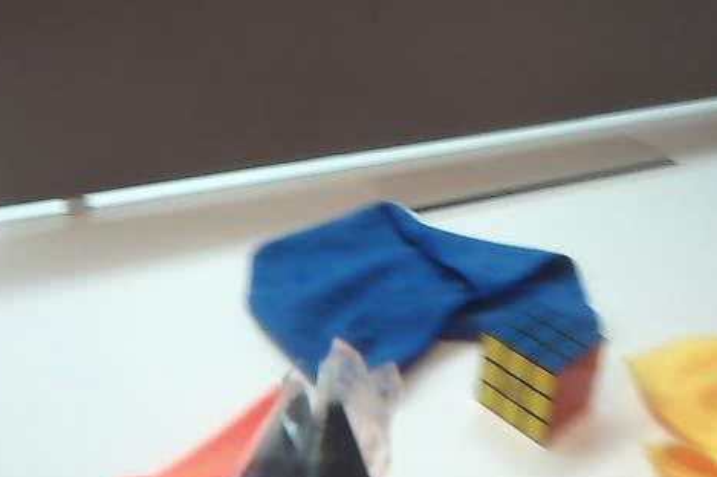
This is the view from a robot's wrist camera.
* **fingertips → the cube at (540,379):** 36.8 centimeters
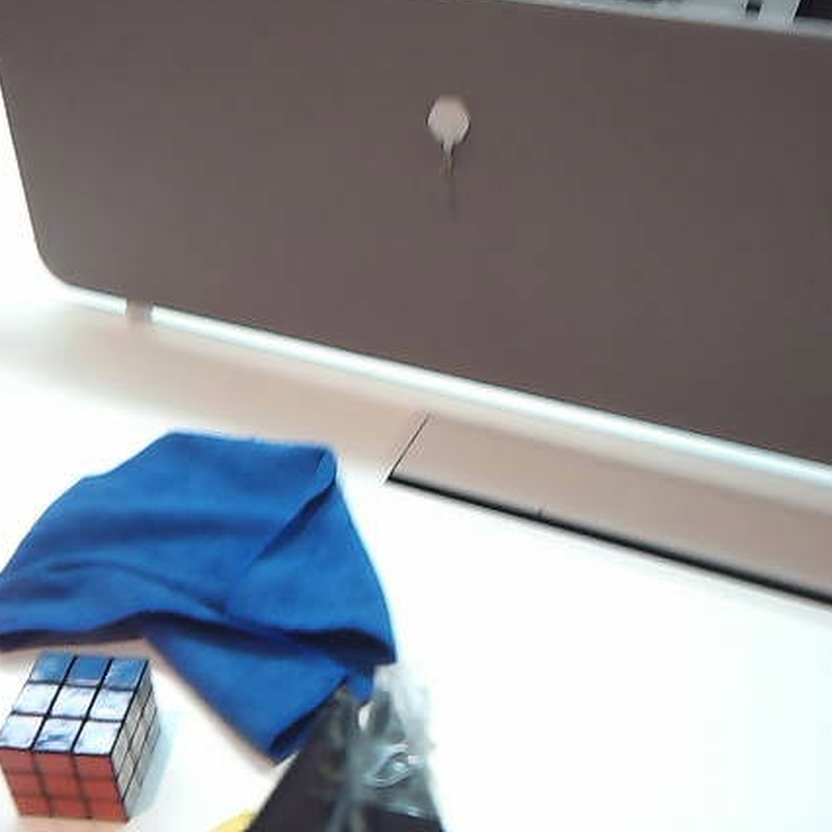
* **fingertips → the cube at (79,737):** 40.2 centimeters
